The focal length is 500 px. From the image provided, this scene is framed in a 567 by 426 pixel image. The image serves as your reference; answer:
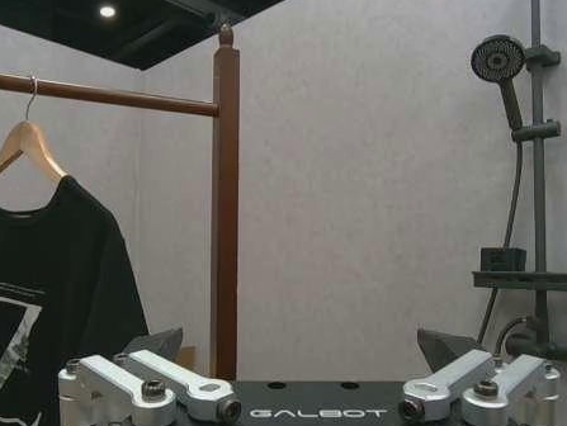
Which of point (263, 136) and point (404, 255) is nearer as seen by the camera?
point (404, 255)

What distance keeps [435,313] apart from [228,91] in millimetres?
932

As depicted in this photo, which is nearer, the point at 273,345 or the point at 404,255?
the point at 404,255

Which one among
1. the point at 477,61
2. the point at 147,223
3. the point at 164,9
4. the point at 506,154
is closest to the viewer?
the point at 477,61

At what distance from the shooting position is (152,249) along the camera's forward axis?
253.9 centimetres

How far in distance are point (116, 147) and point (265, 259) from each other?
1189 mm

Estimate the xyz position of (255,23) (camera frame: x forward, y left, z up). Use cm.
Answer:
(208.3, 11.6, 78.9)

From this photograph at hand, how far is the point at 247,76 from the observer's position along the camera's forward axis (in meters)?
2.07

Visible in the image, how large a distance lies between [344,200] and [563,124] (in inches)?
27.43

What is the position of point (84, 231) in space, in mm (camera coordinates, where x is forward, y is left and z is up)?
(677, 273, -25)

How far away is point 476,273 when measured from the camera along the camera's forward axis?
4.037ft

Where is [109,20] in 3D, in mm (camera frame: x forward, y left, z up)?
(5992, 2094, 2317)

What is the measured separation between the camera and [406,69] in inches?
62.24

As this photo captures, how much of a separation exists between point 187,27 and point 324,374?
4638 mm

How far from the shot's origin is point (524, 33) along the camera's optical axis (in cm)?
132.8

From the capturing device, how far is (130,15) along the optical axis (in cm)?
573.4

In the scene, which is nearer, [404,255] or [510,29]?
[510,29]

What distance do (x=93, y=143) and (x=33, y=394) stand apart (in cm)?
204.2

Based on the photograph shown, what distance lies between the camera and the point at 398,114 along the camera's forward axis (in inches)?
62.39

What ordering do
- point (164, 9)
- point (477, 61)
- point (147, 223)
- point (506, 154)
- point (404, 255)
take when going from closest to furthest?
point (477, 61)
point (506, 154)
point (404, 255)
point (147, 223)
point (164, 9)

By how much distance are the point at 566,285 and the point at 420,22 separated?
35.65 inches

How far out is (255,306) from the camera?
196.6 centimetres

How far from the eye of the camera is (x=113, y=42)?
6.08 metres
